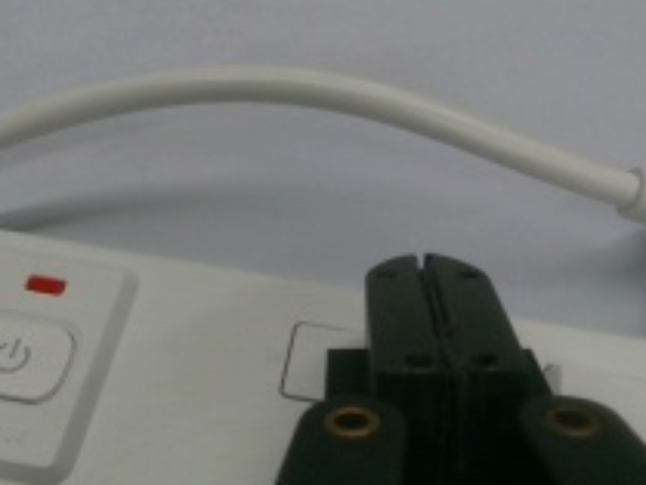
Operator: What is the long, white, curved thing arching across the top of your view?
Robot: A cable
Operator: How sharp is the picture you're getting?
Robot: Soft and slightly blurry
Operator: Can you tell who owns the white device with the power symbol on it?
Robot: No, I can't tell who owns it from this photo.
Operator: How far is point 629,88 from where the picture was taken? Give it in millimeters. A rough figure will do.
Robot: 189
